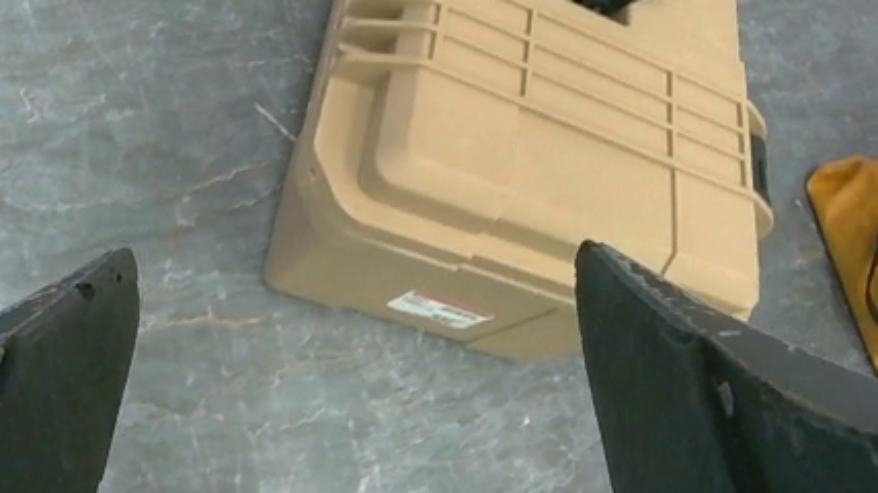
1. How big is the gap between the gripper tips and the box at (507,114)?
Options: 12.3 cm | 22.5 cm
22.5 cm
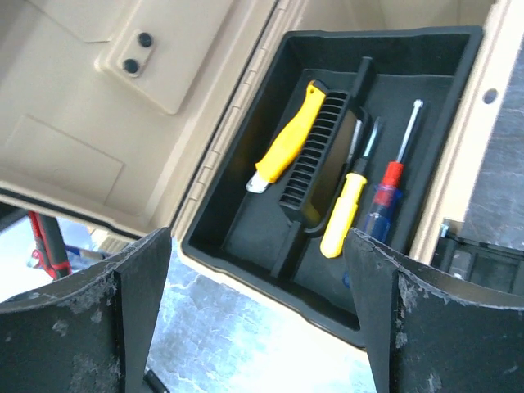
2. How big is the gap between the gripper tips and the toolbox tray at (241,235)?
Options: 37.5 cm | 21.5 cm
21.5 cm
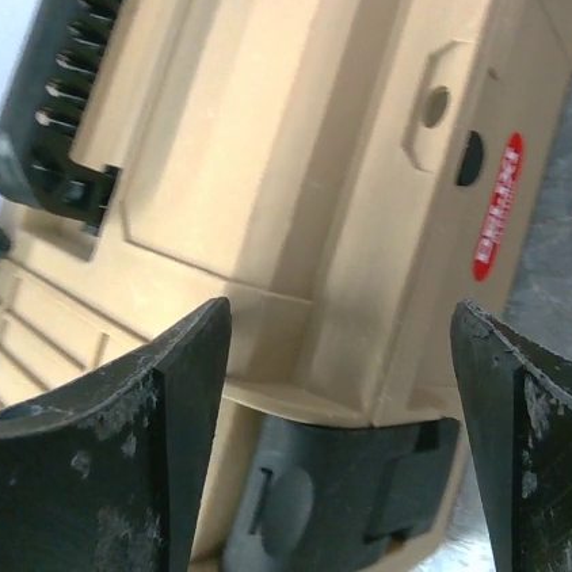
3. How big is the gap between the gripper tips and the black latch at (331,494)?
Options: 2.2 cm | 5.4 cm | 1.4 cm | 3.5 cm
5.4 cm
